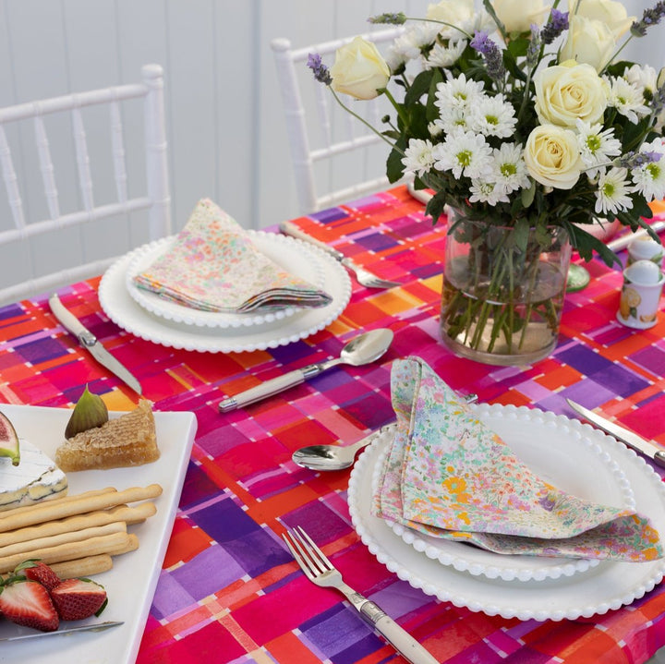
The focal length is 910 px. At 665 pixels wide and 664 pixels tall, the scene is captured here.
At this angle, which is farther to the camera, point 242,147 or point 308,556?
point 242,147

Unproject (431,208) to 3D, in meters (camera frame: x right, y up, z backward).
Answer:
(0.13, 0.16, -1.15)

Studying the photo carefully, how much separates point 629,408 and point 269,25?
1968 mm

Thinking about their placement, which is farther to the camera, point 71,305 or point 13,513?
point 71,305

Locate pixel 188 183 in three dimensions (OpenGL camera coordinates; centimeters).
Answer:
(-46, 47, -288)

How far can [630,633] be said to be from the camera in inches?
33.5

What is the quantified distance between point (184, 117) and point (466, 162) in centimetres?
191

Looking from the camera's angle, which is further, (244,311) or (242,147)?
(242,147)

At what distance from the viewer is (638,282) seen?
1.34 metres

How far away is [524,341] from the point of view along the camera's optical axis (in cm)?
126

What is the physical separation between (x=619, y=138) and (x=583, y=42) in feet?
0.42

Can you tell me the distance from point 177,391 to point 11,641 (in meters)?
0.46

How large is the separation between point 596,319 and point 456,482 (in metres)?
0.53

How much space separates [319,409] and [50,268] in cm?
177

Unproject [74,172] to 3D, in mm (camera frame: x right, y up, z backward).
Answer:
(-749, 463, -2631)

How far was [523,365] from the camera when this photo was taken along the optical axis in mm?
1271

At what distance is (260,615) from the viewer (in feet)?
2.85

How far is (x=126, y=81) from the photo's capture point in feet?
8.57

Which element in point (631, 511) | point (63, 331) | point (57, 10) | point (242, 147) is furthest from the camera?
point (242, 147)

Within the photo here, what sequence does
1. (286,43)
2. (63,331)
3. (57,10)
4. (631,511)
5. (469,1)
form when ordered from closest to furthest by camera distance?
(631,511) → (469,1) → (63,331) → (286,43) → (57,10)

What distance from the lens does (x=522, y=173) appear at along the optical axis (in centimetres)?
103

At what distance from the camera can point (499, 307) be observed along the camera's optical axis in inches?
47.9

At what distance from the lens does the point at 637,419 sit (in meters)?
1.17
